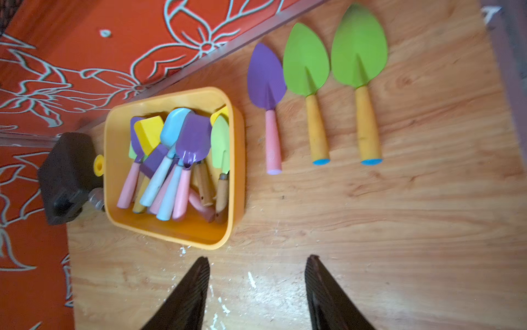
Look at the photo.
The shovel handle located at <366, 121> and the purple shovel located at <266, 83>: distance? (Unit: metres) ~0.175 metres
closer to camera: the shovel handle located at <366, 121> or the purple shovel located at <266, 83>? The shovel handle
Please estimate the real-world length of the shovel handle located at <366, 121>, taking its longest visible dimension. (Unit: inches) ~4.1 inches
